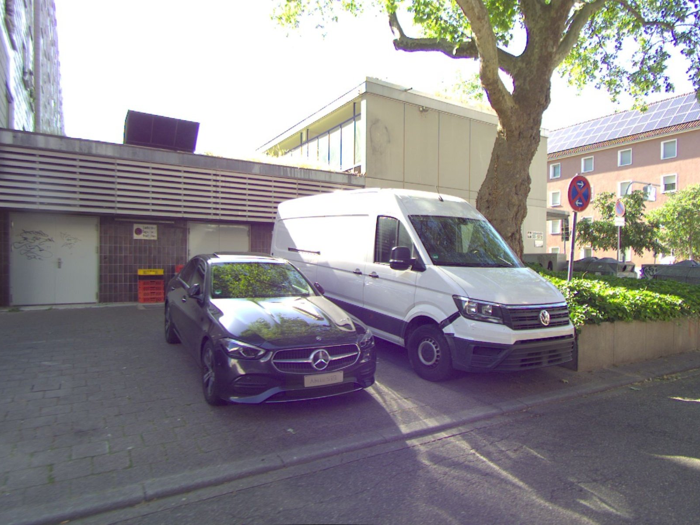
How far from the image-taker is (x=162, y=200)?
11.1 m

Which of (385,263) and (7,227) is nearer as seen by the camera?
(385,263)

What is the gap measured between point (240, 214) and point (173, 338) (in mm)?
6749

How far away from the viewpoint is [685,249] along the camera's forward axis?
1172 inches

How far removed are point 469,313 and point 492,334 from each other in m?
0.36

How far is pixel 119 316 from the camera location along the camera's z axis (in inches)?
340

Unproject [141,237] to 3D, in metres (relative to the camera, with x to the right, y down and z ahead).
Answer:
(-5.71, -0.66, 11.56)

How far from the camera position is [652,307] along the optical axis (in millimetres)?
7474

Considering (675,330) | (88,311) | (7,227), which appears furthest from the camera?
(7,227)

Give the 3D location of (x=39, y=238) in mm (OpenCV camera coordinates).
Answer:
(-7687, -584, 10299)

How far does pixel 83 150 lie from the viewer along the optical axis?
32.8 feet

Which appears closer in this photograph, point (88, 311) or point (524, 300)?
point (524, 300)

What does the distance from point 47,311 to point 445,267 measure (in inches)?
339

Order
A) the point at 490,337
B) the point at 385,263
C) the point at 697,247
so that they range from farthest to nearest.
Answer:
the point at 697,247, the point at 385,263, the point at 490,337

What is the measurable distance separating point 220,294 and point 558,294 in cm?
480

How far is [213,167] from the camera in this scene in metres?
11.9

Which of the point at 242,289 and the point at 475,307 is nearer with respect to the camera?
the point at 475,307

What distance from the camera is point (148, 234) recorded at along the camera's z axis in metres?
11.7

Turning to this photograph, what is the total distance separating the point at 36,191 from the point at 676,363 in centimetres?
1300

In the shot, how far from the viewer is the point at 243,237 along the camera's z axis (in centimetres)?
1318

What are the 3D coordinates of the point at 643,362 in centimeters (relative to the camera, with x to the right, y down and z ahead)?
(461, 151, 701)

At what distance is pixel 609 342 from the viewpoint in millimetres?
6898

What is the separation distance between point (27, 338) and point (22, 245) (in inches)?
193
